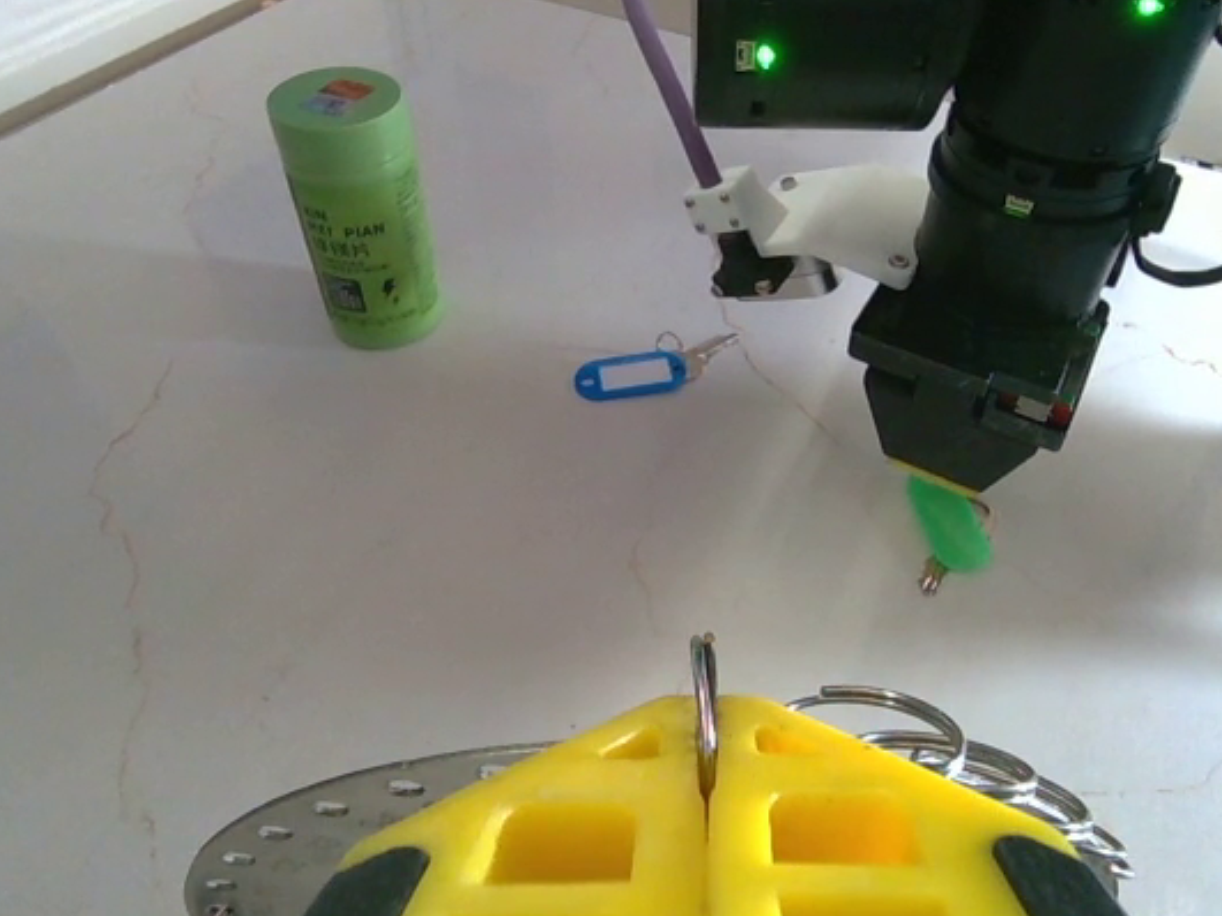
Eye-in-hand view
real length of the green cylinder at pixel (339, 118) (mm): 114
